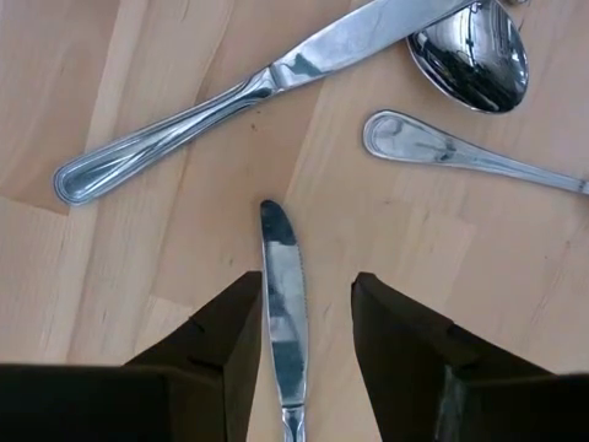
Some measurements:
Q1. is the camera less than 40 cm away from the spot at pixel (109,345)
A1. yes

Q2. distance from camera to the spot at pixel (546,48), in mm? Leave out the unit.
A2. 188

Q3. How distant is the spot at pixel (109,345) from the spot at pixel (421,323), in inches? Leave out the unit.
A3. 6.6

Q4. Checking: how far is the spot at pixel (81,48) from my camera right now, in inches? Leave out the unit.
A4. 6.5

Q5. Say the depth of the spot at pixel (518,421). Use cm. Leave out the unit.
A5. 4.7

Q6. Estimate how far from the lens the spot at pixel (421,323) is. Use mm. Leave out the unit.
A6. 77

